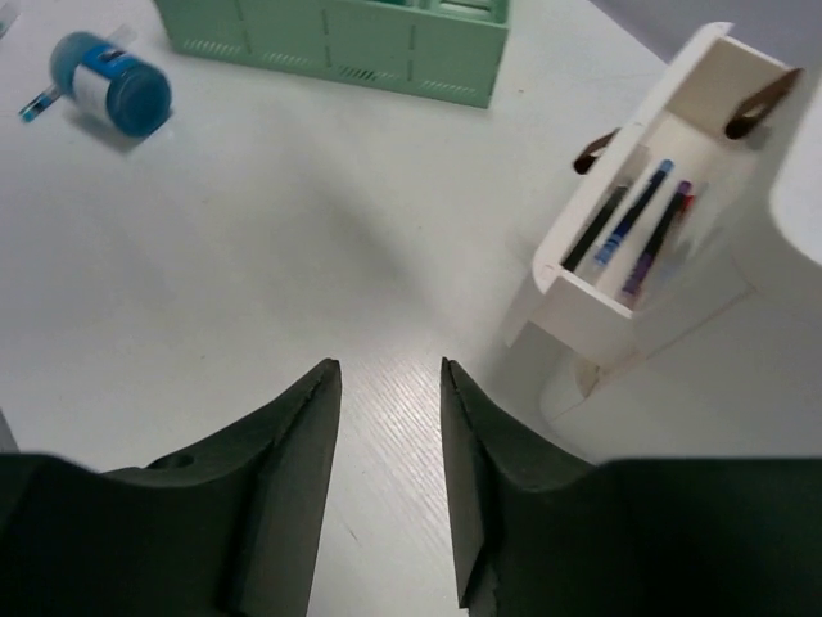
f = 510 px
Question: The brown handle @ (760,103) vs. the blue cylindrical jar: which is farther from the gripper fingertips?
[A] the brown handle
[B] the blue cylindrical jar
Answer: [B]

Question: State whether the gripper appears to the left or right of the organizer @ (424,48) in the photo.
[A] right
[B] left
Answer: [B]

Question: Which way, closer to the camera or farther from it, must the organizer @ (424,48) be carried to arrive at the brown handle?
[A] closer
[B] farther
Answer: [A]

